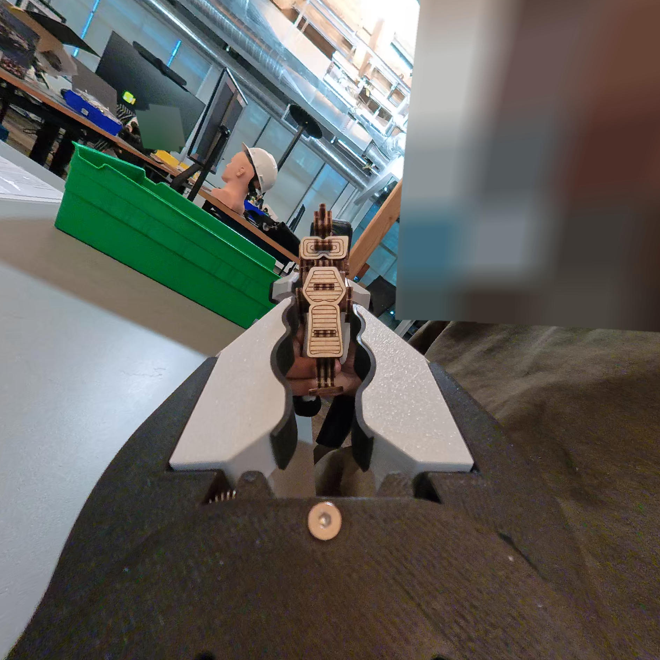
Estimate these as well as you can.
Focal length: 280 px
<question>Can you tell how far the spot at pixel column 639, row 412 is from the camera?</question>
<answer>Around 14.5 cm.</answer>
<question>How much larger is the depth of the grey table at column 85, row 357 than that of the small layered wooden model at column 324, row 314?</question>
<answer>Around 8.2 cm.</answer>
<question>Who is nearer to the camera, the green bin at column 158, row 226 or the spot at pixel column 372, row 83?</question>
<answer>The green bin at column 158, row 226.</answer>
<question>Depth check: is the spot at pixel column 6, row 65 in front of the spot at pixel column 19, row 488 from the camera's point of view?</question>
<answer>No.</answer>
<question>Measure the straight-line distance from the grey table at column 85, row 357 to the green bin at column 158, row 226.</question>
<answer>Around 22.1 cm.</answer>
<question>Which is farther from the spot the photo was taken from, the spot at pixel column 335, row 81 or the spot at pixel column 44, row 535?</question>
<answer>The spot at pixel column 335, row 81.</answer>
